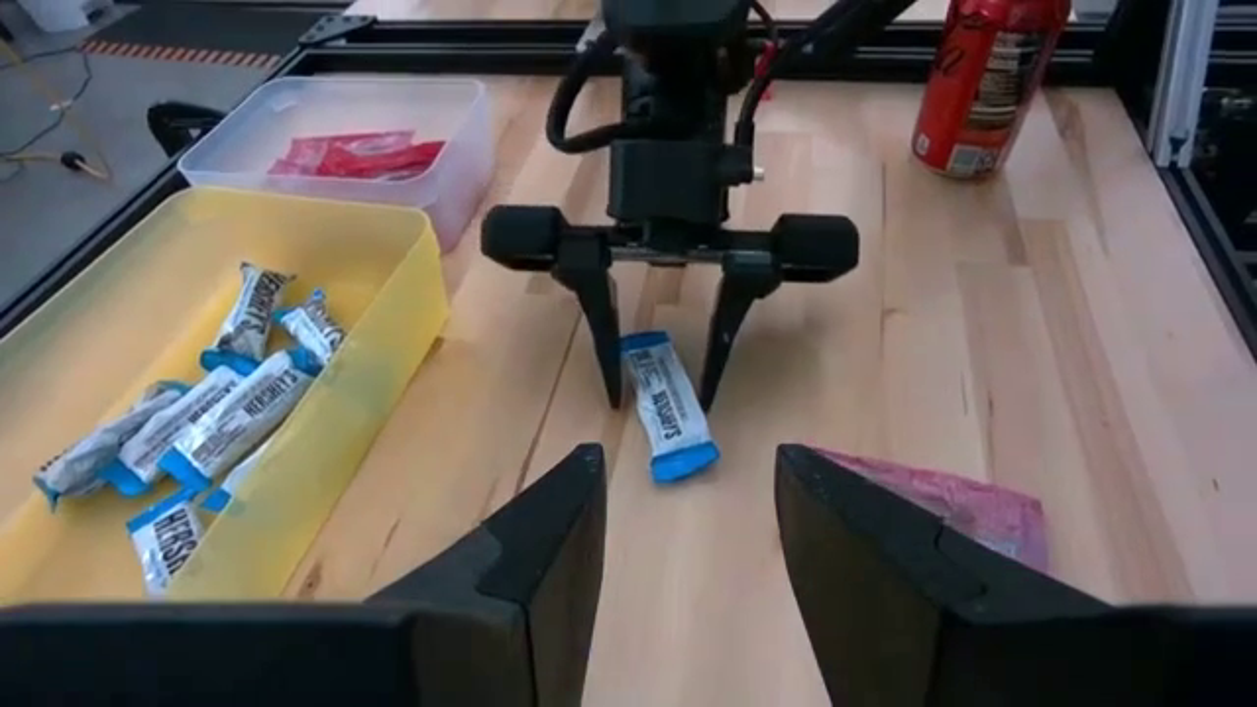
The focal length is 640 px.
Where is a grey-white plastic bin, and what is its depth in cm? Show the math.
Pixel: (295, 107)
Edge pixels: (238, 108), (489, 173)
Size in pixels = sqrt((489 - 238)**2 + (173 - 108)**2) = 259 px
True size ~ 19.5 cm
Distance from the camera = focal length * true size / size in pixels = 640 * 19.5 / 259 = 48.2 cm
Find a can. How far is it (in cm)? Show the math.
Pixel: (1002, 32)
Edge pixels: (934, 66), (1034, 96)
Size in pixels = sqrt((1034 - 934)**2 + (96 - 66)**2) = 104 px
True size ~ 6.3 cm
Distance from the camera = focal length * true size / size in pixels = 640 * 6.3 / 104 = 38.8 cm
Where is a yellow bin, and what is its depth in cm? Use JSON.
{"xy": [114, 336], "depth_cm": 37.4}
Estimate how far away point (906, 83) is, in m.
0.526
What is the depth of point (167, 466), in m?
0.322
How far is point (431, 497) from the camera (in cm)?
31.7
